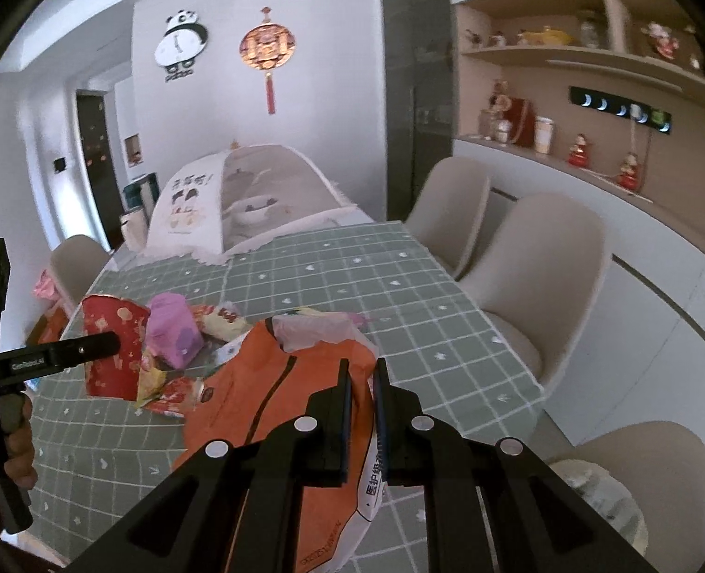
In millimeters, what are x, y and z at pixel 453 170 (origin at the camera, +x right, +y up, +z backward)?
(416, 484, -1078)

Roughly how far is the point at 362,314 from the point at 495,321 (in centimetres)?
62.9

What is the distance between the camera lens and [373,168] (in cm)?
210.3

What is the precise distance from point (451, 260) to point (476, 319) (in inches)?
27.35

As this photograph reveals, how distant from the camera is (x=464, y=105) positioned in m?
1.143

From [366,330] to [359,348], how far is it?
301 millimetres

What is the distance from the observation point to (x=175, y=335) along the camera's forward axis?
1.112 ft

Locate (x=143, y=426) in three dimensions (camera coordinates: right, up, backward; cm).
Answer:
(-28.5, -18.5, -27.9)

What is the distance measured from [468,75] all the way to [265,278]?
1.353 metres

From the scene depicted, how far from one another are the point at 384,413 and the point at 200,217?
737 mm

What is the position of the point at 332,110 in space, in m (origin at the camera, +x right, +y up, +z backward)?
(-0.148, 1.253, -1.772)

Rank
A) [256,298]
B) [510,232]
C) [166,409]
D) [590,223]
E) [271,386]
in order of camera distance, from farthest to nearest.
[510,232]
[590,223]
[256,298]
[166,409]
[271,386]

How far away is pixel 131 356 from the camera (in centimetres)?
17.7

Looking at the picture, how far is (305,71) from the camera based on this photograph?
5.067 ft

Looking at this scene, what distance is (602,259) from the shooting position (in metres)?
0.543

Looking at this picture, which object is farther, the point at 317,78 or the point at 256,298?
the point at 317,78

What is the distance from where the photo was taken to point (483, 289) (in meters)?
0.899

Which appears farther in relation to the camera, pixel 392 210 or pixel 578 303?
pixel 392 210

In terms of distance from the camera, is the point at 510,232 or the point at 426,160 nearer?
the point at 510,232

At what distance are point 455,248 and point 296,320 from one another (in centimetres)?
102.4

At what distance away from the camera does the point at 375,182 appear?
7.106 feet

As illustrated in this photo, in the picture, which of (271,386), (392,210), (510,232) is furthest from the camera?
(392,210)

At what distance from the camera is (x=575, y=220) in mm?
618
